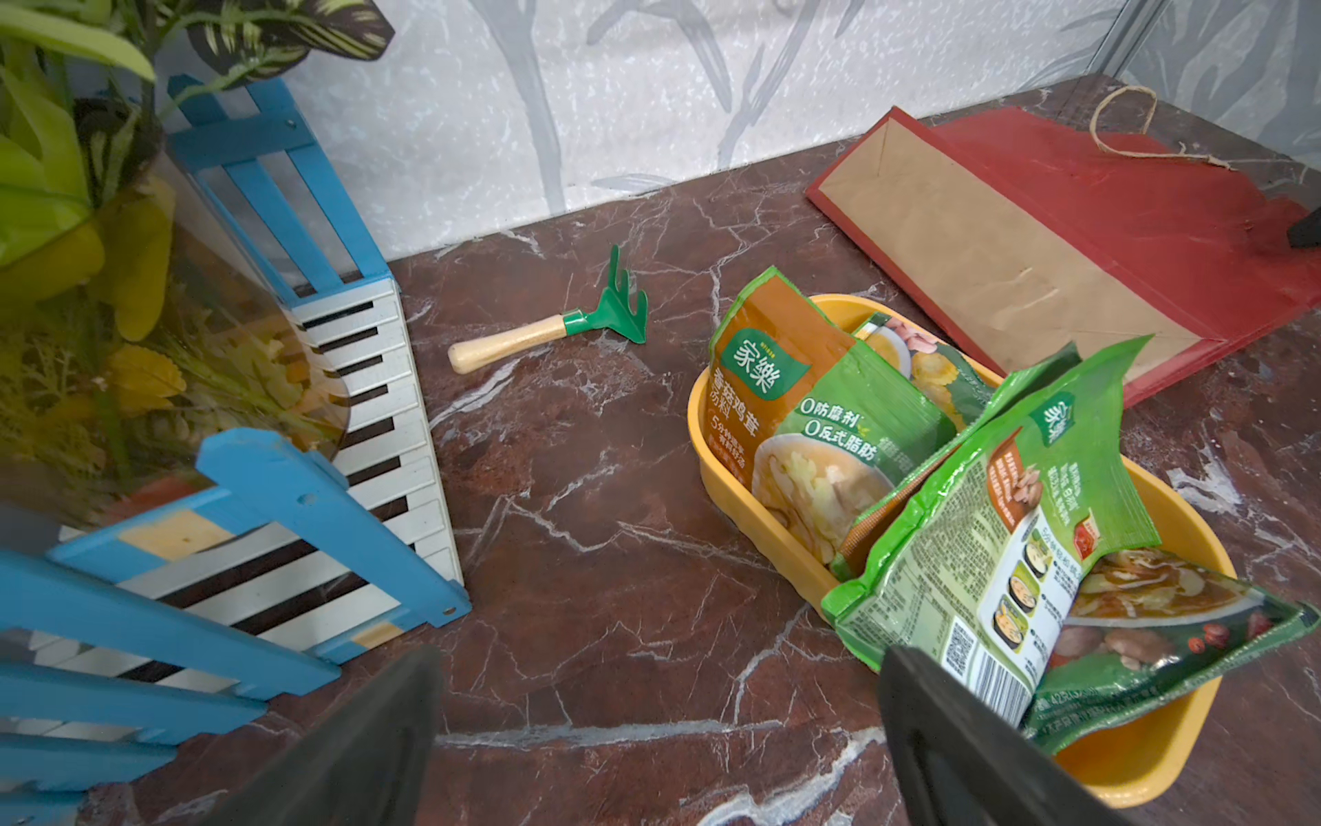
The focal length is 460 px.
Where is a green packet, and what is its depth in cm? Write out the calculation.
Location: (1167, 623)
Edge pixels: (1112, 554), (1182, 695)
Size in pixels = sqrt((1182 - 1112)**2 + (695 - 554)**2) = 157 px
Real size ~ 6.9 cm
Distance = focal length * real size / size in pixels = 460 * 6.9 / 157 = 20.2 cm
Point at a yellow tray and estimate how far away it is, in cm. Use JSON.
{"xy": [1125, 761], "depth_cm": 17.4}
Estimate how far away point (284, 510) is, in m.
0.15
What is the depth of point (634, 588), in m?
0.27
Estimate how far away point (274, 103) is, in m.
0.29
